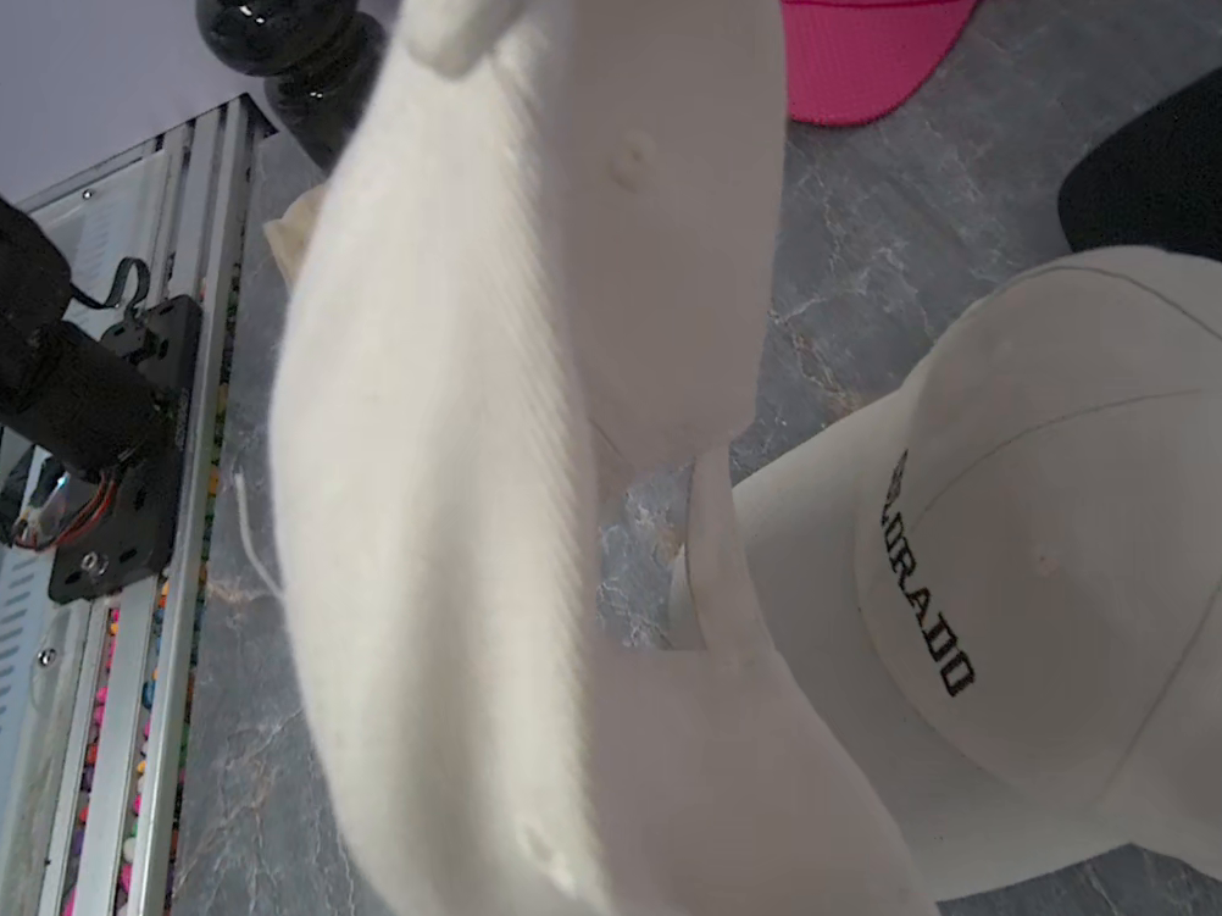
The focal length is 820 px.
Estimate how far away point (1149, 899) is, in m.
0.254
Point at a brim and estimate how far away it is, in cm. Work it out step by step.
Pixel: (864, 55)
Opposite edges: (881, 6), (886, 113)
Size in pixels = sqrt((886 - 881)**2 + (113 - 6)**2) = 107 px
Actual size ~ 5.9 cm
Distance = focal length * actual size / size in pixels = 820 * 5.9 / 107 = 45.2 cm
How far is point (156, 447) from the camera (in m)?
0.480
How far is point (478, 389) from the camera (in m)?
0.079
